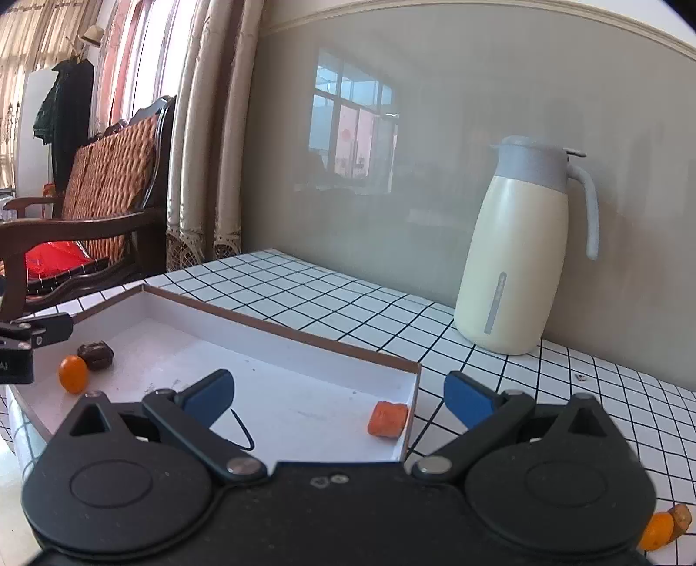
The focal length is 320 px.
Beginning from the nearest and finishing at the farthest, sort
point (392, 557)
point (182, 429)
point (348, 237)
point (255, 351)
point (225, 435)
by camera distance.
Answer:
point (392, 557) < point (182, 429) < point (225, 435) < point (255, 351) < point (348, 237)

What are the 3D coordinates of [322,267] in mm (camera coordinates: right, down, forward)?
(-37, -59, 634)

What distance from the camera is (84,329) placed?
0.880ft

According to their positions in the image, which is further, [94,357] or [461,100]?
[461,100]

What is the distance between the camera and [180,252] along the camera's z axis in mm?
701

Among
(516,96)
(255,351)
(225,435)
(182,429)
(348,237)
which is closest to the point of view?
(182,429)

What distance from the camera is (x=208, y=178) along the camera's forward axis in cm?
66.4

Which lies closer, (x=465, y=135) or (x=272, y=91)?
(x=465, y=135)

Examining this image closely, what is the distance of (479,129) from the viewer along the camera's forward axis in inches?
16.95

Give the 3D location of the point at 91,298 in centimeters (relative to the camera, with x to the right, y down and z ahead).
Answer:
(-37.9, 0.1, 38.6)

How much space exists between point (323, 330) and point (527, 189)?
306 mm

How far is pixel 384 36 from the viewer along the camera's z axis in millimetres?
462

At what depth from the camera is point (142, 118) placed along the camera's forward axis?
86.8 cm

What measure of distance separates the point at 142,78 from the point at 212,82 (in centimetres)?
130.1

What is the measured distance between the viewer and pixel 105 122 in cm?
133.8

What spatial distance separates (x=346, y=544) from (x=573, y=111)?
55.4 centimetres

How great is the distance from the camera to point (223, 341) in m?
0.327

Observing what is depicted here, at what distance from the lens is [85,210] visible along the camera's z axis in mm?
1094

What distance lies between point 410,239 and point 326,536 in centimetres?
53.9

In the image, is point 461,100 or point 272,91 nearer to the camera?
point 461,100

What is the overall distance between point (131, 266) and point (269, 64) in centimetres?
64.1

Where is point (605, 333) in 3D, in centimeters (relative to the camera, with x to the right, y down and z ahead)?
(41.5, 5.7, 38.4)

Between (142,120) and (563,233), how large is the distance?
112.1 cm
